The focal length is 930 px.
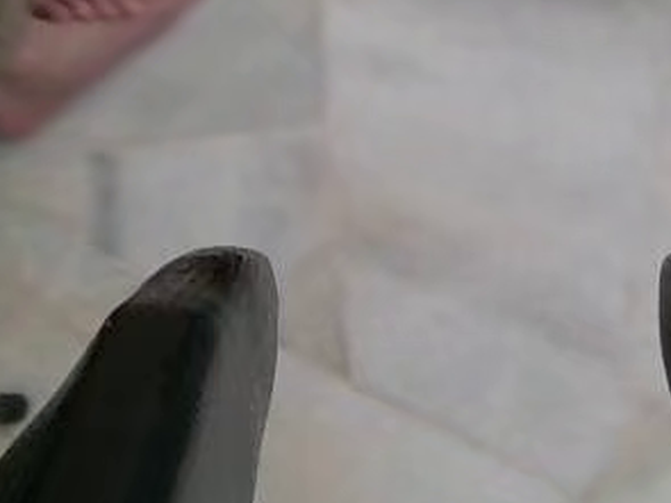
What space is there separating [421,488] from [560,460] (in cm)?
10.1

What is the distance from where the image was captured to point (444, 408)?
682 mm

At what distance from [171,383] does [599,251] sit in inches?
26.58

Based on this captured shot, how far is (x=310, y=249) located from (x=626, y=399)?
26.6 centimetres

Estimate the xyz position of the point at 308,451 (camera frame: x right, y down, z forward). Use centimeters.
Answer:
(-1.9, 14.6, 68.4)

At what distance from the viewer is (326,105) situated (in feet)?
2.563

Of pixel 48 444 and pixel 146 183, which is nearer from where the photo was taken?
pixel 48 444

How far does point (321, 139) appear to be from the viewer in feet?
2.529

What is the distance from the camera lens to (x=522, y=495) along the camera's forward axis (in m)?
0.656

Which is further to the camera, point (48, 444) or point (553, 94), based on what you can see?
point (553, 94)

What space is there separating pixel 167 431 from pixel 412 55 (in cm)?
74.9

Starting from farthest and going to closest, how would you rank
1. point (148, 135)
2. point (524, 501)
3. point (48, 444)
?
point (148, 135) → point (524, 501) → point (48, 444)

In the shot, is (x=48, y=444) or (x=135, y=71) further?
(x=135, y=71)

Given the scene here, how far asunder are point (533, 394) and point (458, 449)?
0.224 feet

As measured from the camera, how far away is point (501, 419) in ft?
2.212

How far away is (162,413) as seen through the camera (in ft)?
0.217

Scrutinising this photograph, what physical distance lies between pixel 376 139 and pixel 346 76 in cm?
6.7

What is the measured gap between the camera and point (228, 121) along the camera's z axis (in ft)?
2.593

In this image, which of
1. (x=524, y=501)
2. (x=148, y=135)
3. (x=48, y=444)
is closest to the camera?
(x=48, y=444)

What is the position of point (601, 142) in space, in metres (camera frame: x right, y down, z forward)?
(0.218, -0.089, 0.741)

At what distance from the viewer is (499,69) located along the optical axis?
0.775 meters

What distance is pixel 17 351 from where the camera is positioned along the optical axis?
0.785 meters

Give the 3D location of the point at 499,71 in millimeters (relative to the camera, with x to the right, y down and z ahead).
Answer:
(139, -152, 774)
